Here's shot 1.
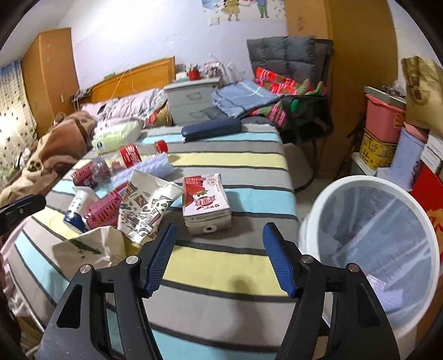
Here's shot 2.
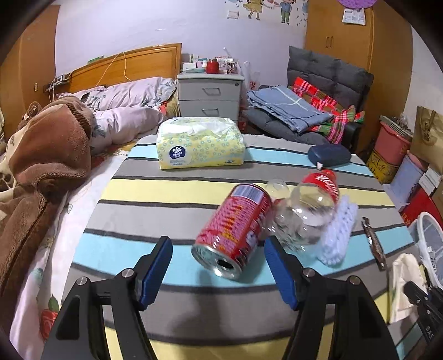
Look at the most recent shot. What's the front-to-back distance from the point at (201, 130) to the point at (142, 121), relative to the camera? around 32.8 cm
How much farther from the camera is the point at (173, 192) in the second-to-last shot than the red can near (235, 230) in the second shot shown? 4.6 cm
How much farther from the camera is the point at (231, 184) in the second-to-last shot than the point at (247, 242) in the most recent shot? 12.5 cm
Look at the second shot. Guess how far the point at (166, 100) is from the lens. around 87.3 cm
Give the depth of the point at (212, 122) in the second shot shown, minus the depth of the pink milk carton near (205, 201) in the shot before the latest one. 6.1 cm
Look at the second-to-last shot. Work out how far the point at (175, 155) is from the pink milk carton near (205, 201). around 19.4 cm
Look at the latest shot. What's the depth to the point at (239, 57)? around 100.5 cm
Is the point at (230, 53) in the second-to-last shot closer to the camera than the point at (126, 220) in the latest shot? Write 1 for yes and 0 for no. 0
